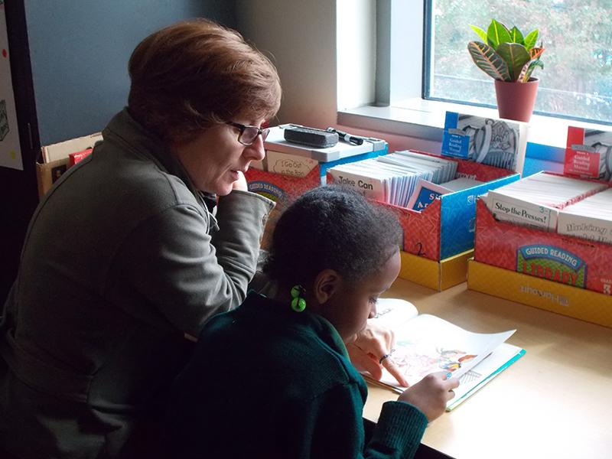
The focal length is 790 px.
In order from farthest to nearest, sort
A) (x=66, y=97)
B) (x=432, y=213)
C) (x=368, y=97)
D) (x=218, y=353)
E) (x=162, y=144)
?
1. (x=368, y=97)
2. (x=66, y=97)
3. (x=432, y=213)
4. (x=162, y=144)
5. (x=218, y=353)

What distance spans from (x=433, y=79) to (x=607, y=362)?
125 cm

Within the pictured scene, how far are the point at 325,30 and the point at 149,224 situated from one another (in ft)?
4.03

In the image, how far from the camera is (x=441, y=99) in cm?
236

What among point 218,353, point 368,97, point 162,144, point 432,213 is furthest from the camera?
point 368,97

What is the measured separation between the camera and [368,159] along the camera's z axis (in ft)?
6.52

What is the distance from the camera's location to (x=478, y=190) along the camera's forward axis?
1727mm

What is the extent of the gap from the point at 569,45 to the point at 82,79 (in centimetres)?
125

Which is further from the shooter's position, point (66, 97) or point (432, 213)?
point (66, 97)

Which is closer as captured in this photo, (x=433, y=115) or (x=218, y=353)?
(x=218, y=353)

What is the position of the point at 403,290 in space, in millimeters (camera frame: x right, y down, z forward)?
(209, 130, 1694)

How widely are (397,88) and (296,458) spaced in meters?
1.56

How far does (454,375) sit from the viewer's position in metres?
1.32

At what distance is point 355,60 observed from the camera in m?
2.27

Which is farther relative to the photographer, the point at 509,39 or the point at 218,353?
the point at 509,39

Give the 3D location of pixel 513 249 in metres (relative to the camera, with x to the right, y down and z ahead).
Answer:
(0.42, 0.04, 1.60)

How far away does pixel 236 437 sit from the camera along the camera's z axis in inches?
39.5

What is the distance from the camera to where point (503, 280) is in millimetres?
1617

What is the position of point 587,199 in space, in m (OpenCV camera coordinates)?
(0.56, -0.06, 1.58)

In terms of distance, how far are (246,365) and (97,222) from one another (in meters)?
0.32

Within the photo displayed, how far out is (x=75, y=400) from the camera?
1188 mm

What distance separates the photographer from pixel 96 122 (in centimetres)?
206

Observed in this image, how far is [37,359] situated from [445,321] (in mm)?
743
